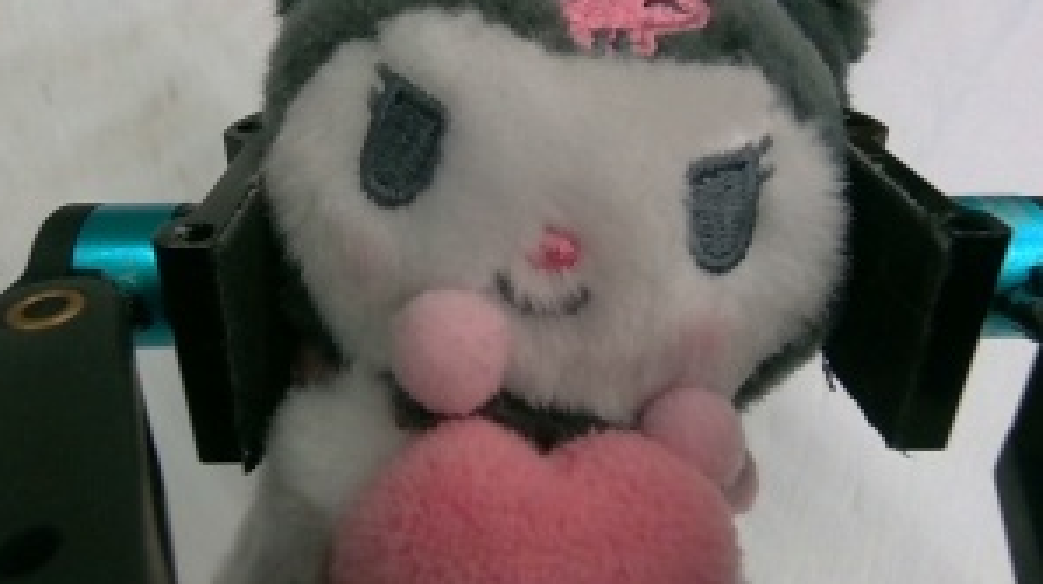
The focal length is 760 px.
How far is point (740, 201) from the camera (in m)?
0.079
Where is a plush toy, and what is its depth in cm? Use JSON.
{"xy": [554, 96], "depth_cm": 7.6}
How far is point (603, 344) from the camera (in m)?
0.074
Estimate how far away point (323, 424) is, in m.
0.075
